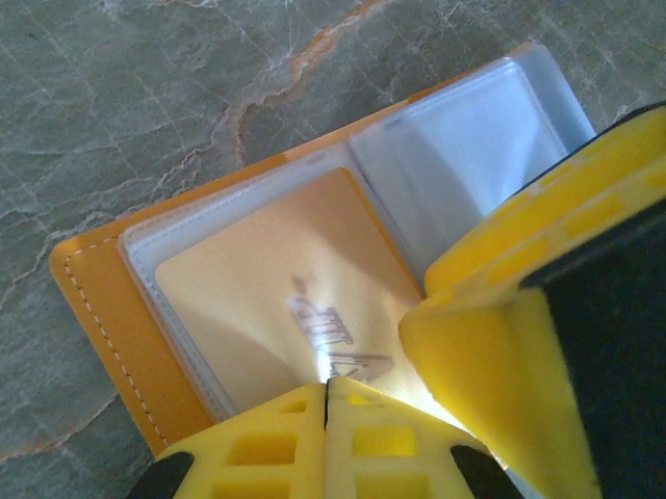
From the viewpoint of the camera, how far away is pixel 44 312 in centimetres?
8.9

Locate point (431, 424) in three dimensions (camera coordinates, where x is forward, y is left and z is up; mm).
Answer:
(69, -18, -30)

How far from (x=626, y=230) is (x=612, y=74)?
0.153m

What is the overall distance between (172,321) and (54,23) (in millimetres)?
80

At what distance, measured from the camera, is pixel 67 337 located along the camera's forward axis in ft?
0.293

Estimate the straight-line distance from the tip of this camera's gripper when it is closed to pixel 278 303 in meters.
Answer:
0.026

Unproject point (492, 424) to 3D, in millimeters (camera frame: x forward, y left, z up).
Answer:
(63, -25, -27)

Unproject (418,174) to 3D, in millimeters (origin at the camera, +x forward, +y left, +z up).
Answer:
(119, -27, 22)

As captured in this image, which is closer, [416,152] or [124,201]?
[124,201]

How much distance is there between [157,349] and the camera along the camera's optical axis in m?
0.090

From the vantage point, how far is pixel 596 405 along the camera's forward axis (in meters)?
0.049

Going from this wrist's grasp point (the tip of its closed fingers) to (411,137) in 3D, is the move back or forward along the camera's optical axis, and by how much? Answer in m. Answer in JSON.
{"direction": "forward", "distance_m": 0.028}

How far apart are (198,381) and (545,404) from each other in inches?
2.72

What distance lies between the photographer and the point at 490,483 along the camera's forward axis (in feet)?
0.176

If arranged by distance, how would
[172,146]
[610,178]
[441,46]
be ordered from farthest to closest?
[441,46] > [172,146] > [610,178]

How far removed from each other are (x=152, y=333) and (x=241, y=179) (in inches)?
1.70

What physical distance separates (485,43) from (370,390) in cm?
12.5

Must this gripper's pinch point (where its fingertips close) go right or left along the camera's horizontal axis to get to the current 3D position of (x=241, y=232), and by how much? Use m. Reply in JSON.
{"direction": "left", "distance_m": 0.022}

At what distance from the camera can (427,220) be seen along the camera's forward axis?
11.7 cm

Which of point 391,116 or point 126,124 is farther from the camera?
point 391,116

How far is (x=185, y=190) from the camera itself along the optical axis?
102mm

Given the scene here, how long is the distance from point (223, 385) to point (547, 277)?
0.071 m

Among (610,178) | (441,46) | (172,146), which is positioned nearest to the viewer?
(610,178)

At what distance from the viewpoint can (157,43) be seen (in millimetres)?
107

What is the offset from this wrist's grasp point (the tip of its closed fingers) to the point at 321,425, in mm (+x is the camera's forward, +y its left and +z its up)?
(-24, 2, 5)

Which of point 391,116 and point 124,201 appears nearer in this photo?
point 124,201

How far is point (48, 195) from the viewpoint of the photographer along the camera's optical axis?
0.093m
